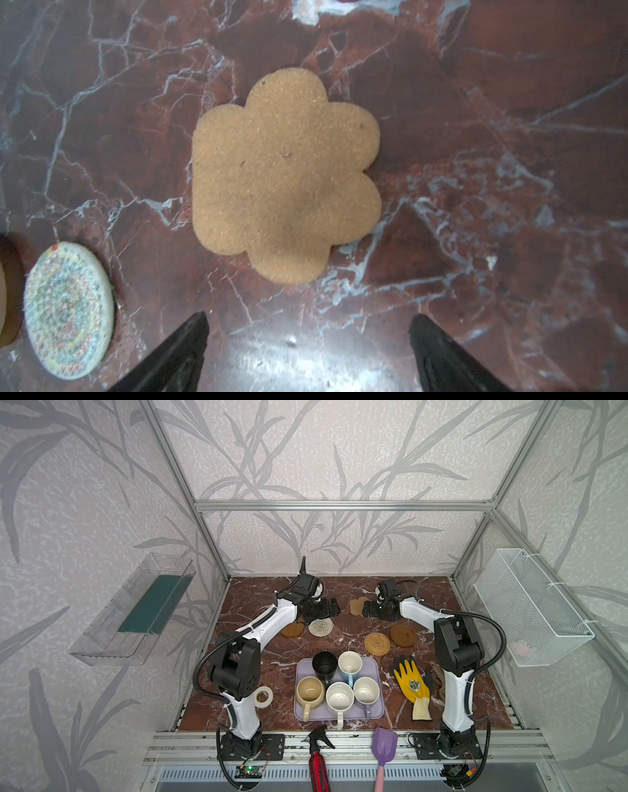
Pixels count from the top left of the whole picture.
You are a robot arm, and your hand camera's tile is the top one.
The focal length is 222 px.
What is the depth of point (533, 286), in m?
0.102
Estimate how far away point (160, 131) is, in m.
0.167
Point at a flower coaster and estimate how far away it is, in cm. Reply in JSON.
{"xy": [286, 180], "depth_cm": 13.1}
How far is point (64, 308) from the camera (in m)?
0.186
